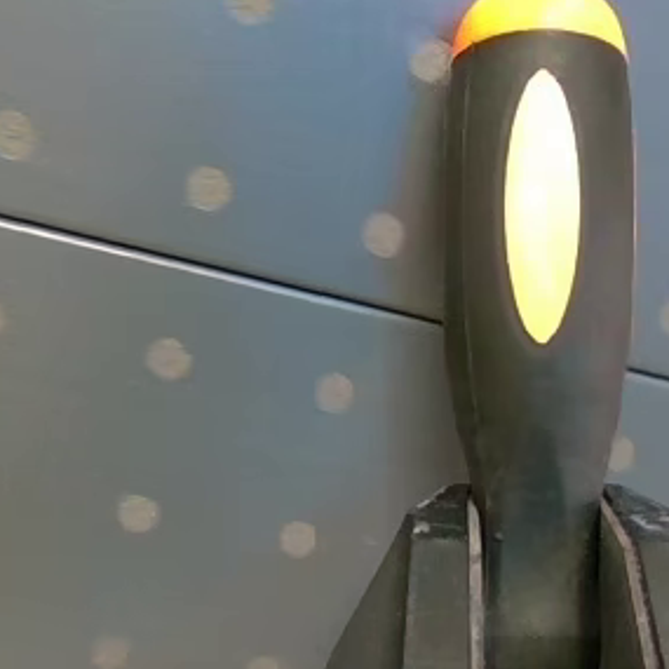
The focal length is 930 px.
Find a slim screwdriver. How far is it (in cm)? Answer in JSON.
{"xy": [531, 303], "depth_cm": 10.7}
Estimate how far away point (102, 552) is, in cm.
13.8
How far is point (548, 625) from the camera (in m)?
0.111
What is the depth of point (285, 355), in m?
0.134
